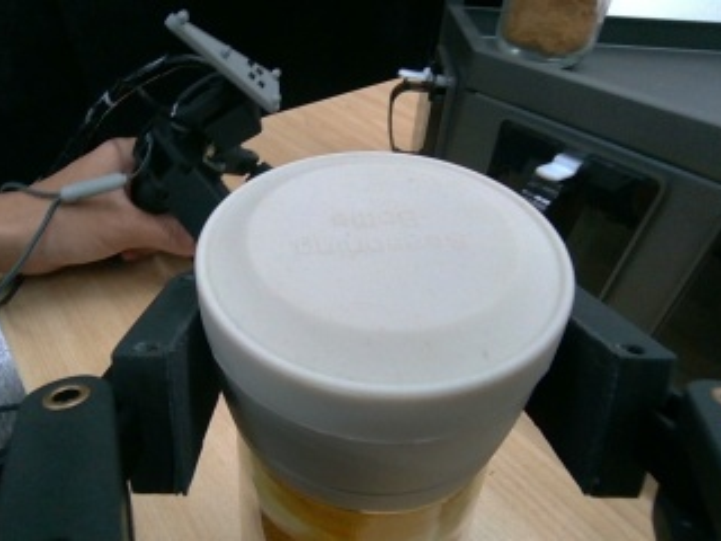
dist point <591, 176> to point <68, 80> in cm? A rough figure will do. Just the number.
97
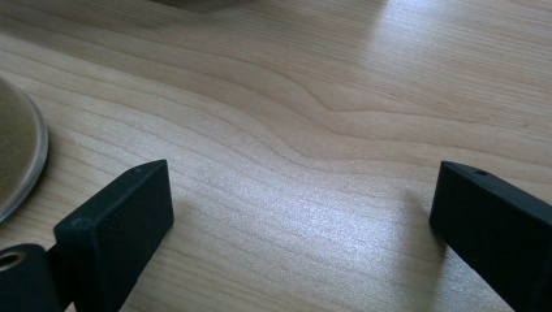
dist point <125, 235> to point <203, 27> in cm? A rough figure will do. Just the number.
16
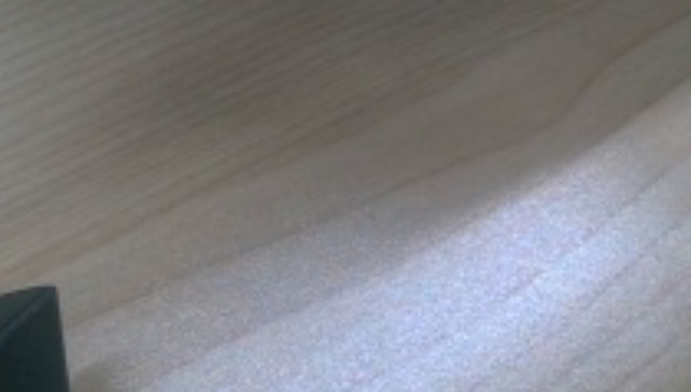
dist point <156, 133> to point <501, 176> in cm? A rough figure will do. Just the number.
8
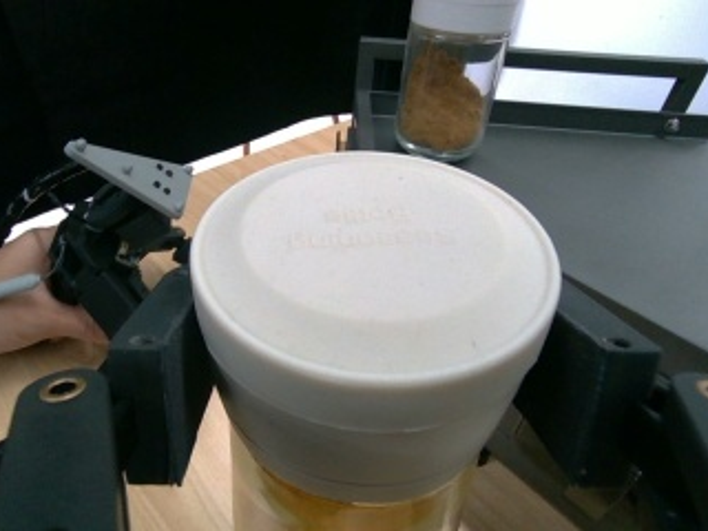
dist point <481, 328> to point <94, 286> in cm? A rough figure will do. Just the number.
23
